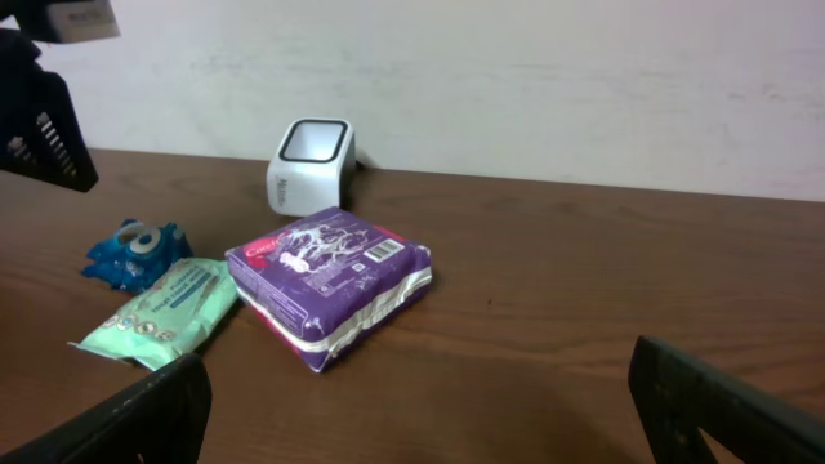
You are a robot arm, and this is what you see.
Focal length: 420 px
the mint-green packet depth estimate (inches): 12.1
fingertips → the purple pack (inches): 8.8
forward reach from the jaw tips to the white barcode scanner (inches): 15.0
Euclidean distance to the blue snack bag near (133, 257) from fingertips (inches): 13.2
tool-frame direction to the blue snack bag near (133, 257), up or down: down
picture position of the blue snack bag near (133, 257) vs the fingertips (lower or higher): higher
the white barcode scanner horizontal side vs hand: left
